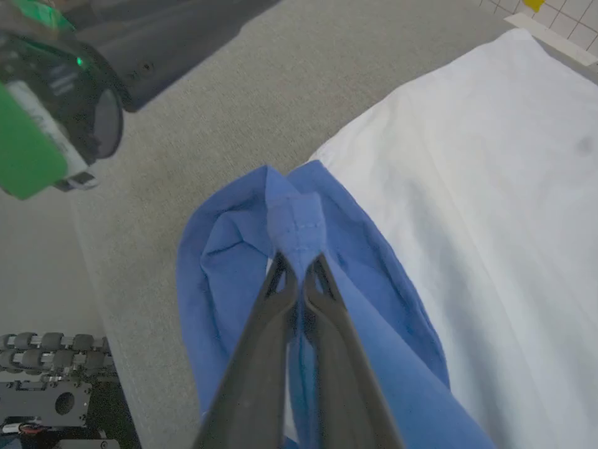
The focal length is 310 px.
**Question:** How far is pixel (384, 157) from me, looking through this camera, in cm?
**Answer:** 21.3 cm.

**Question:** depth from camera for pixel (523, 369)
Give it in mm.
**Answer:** 153 mm.

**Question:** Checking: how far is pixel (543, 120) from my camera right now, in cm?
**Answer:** 22.2 cm.

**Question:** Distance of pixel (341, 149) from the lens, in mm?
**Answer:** 217 mm.

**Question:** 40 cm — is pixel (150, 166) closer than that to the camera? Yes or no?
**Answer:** Yes.

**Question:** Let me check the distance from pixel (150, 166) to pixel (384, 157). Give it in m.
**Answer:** 0.176 m.

